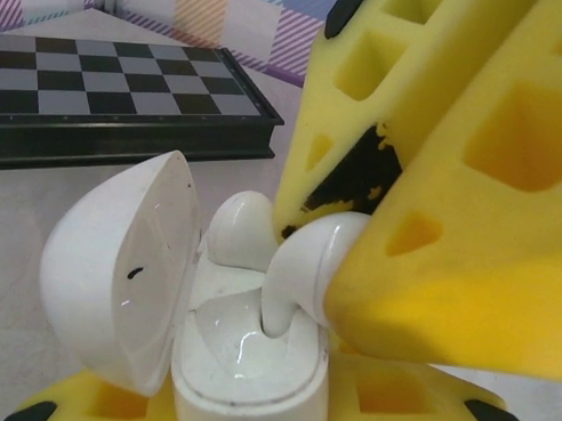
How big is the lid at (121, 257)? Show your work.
Real size ~ 3.2 cm
Edges: (88, 367), (151, 159)
Size in the image = sqrt((151 - 88)**2 + (367 - 159)**2) = 217 px
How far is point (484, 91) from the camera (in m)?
0.047
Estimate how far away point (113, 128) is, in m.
0.378
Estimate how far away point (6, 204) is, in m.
0.331
